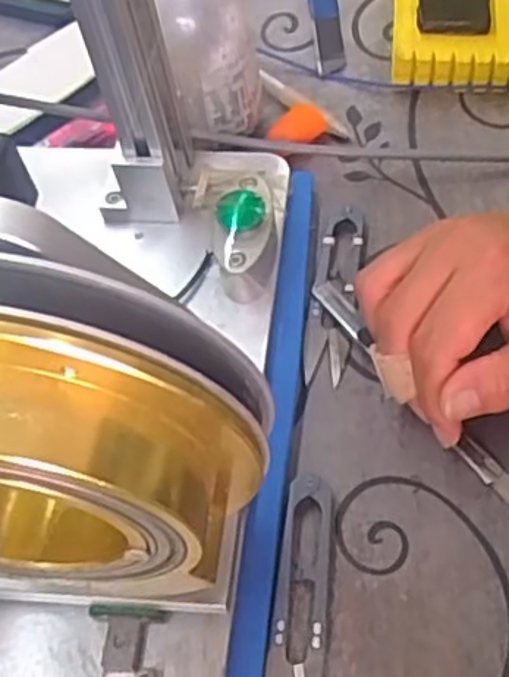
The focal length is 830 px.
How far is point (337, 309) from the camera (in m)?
0.41
